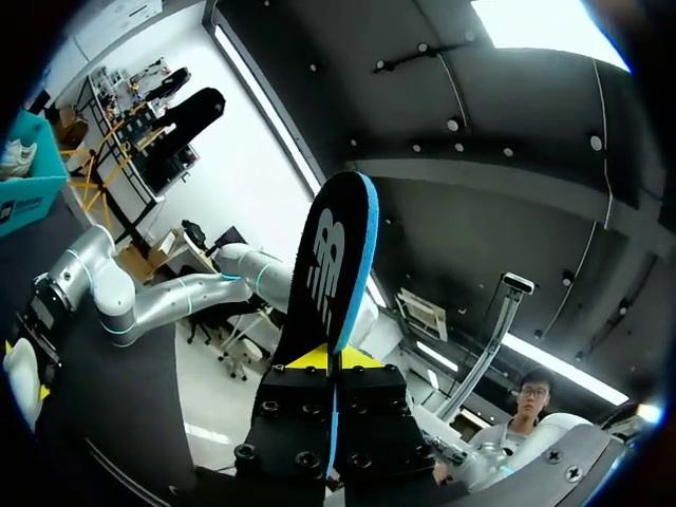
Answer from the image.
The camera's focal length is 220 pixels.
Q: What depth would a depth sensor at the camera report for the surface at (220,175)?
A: 2.55 metres
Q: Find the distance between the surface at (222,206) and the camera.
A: 2.69 metres
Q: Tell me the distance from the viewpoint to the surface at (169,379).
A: 0.45 metres
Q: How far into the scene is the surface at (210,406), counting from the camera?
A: 1.42 metres
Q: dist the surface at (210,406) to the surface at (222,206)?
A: 2.42 metres
